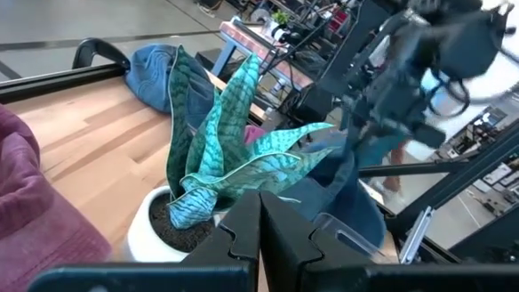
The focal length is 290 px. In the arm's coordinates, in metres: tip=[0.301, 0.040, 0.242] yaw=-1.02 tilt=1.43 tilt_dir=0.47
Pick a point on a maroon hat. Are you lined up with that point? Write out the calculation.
Maroon hat: pixel (19, 232)
Spot straight below the gripper: below the image
Offset right in the image ≈ -0.114 m
Offset up in the image ≈ 0.092 m
Image right, in the arm's axes = (cos(yaw), sin(yaw)) = (cos(-1.02), sin(-1.02)) = (0.523, -0.852)
Image up, in the arm's axes = (-sin(yaw), cos(yaw)) = (0.852, 0.523)
Move = offset right × image right + offset up × image up = -0.114 × (0.523, -0.852) + 0.092 × (0.852, 0.523) = (0.019, 0.145) m
Target = tip + move = (0.301, 0.040) + (0.019, 0.145) = (0.320, 0.185) m
Length of the move = √(0.019² + 0.145²) = 0.146 m
Lined up (within 0.02 m)? 0.146 ≥ 0.02, so no
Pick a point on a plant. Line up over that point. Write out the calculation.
Plant: pixel (218, 166)
Spot straight below the gripper: below the image
Offset right in the image ≈ 0.008 m
Offset up in the image ≈ 0.130 m
Image right, in the arm's axes = (cos(yaw), sin(yaw)) = (cos(-1.02), sin(-1.02)) = (0.523, -0.852)
Image up, in the arm's axes = (-sin(yaw), cos(yaw)) = (0.852, 0.523)
Move = offset right × image right + offset up × image up = 0.008 × (0.523, -0.852) + 0.130 × (0.852, 0.523) = (0.115, 0.061) m
Target = tip + move = (0.301, 0.040) + (0.115, 0.061) = (0.416, 0.101) m
Length of the move = √(0.115² + 0.061²) = 0.130 m
Lined up already (within 0.02 m)? 0.130 ≥ 0.02, so no
